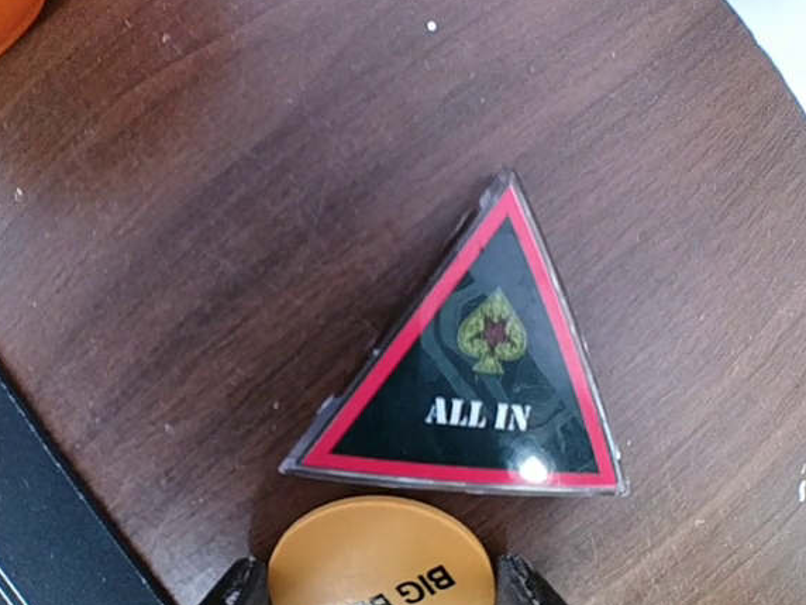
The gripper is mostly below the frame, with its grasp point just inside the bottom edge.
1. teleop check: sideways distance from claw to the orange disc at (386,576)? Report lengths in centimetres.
0.1 cm right
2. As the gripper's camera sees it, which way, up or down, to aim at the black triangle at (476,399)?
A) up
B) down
A
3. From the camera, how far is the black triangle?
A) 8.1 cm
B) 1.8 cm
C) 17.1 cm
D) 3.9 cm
A
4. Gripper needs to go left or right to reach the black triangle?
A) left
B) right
B
